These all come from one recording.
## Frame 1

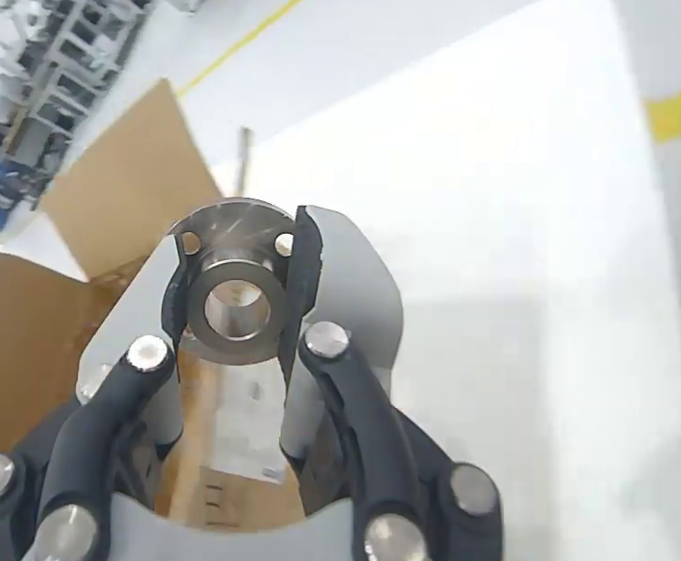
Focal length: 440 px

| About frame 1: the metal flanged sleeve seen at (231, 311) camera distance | 12.3 centimetres |
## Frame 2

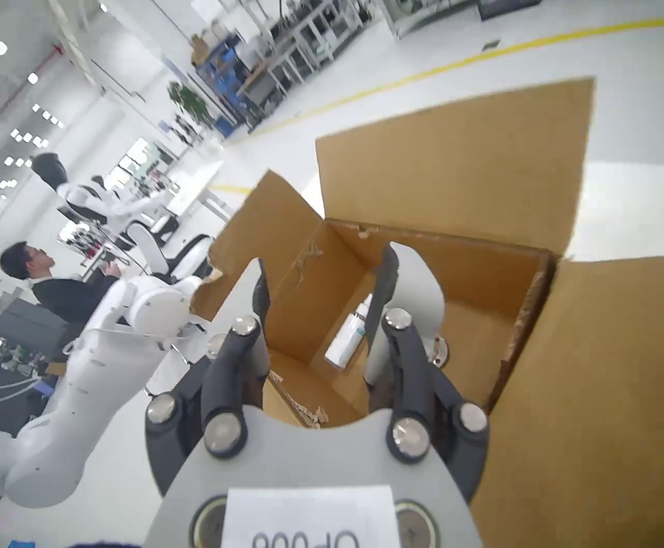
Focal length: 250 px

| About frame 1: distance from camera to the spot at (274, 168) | 60.8 centimetres |
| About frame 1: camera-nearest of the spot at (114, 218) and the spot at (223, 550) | the spot at (223, 550) |
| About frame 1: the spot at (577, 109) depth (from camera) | 36.4 centimetres |
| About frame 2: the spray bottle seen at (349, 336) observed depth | 41.7 centimetres |
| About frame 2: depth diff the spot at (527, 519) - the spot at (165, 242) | -432.5 centimetres |
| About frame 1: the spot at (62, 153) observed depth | 475.8 centimetres |
